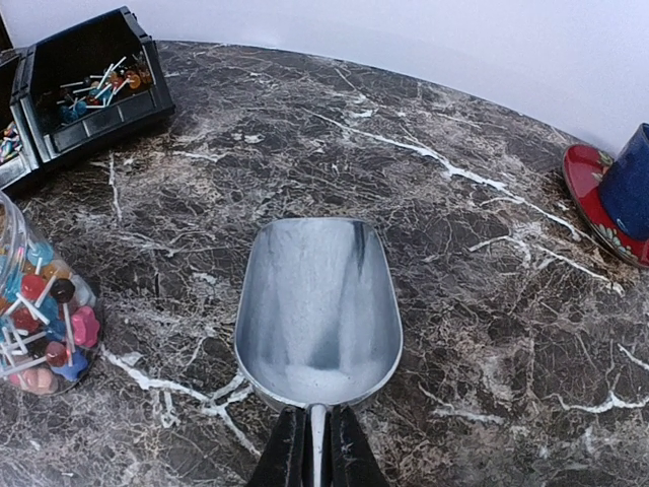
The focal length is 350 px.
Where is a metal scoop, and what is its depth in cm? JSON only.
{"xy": [318, 334], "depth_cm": 12.9}
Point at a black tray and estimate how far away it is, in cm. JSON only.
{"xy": [79, 51], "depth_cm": 28.4}
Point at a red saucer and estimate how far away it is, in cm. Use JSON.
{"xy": [586, 164], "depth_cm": 28.9}
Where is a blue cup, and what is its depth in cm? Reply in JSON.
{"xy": [614, 190], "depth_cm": 24.4}
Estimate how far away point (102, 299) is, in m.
0.19
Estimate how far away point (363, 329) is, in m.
0.13
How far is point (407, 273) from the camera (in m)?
0.22
